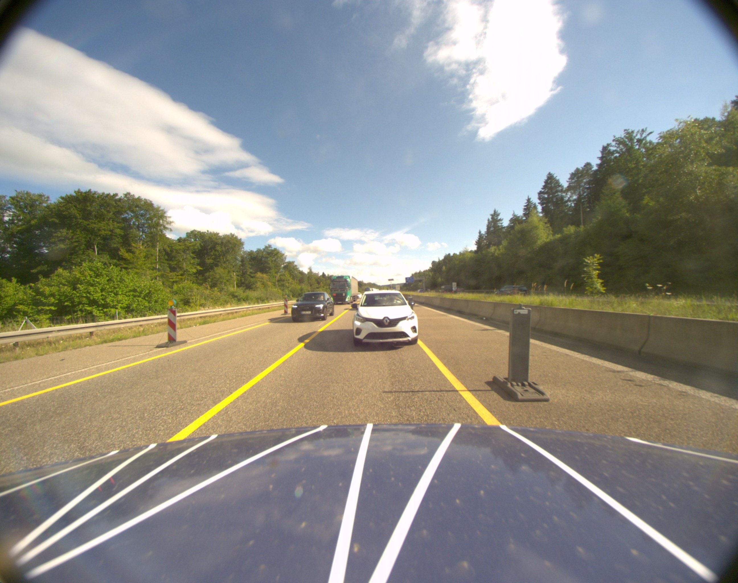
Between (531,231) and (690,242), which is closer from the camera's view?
(690,242)

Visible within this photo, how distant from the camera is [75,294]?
15.4 meters

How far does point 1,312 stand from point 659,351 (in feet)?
102

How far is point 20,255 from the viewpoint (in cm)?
5376

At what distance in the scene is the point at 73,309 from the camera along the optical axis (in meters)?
15.8

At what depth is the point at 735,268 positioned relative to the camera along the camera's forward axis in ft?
64.7

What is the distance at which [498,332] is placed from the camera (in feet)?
30.8

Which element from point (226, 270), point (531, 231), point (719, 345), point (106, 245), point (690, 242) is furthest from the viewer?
point (226, 270)

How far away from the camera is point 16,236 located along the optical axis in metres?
56.8

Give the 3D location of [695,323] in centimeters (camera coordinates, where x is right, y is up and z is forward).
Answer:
(626, -56, 500)

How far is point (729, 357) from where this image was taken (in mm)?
4123

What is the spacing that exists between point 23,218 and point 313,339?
3298 inches

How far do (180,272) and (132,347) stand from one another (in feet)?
221

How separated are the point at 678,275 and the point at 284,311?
3564 centimetres

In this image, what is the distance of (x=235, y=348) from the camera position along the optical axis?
8402 millimetres

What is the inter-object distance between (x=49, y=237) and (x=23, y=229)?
4.35 meters

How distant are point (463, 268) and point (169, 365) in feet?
255

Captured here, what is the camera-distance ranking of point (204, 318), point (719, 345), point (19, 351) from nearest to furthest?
point (719, 345)
point (19, 351)
point (204, 318)

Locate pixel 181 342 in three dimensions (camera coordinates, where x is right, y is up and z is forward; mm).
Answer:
(-7138, -1809, 9801)

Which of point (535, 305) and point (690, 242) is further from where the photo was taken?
point (690, 242)

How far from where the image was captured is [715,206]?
21.1 meters

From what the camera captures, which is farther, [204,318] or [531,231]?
[531,231]

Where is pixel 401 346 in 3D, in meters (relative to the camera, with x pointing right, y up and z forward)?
(0.90, -1.53, 7.69)
